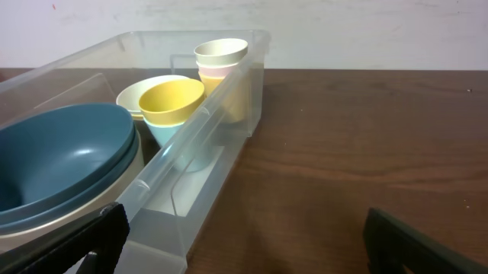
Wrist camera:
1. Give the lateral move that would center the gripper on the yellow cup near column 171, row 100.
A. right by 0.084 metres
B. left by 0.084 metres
B.
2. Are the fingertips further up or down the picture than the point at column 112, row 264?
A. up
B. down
A.
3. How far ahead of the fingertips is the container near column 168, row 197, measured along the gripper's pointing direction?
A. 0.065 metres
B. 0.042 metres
A.
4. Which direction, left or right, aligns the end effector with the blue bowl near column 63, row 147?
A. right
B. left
B.
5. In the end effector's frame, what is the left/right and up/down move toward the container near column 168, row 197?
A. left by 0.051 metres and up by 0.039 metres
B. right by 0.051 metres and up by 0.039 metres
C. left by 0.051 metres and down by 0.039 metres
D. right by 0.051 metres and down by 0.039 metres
C.
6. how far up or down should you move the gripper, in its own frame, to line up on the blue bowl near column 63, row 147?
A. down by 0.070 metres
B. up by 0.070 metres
A.
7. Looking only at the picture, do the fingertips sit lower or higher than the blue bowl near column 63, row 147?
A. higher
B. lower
B.
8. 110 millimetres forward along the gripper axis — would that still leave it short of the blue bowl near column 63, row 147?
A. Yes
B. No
A.
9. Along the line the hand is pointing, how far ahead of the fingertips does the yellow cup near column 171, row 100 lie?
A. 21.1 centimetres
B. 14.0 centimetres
A.
